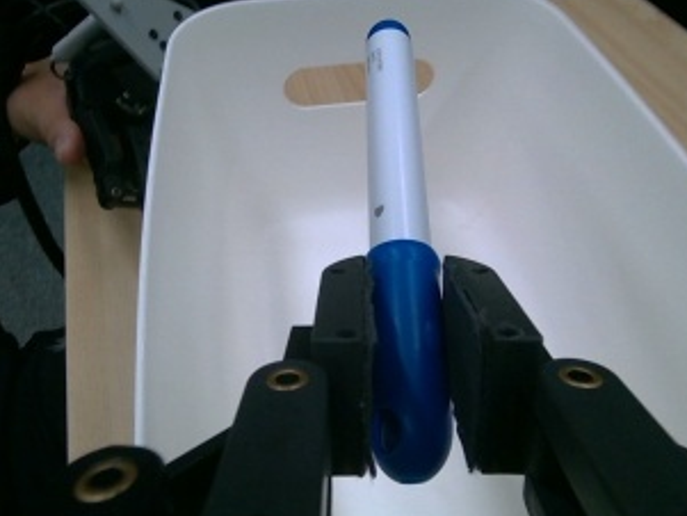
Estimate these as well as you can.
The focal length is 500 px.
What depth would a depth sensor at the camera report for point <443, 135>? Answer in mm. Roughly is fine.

Approx. 302 millimeters

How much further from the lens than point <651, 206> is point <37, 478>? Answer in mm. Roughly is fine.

Approx. 133 millimeters

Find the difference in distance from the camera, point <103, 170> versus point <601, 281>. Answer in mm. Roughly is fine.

Approx. 60 millimeters

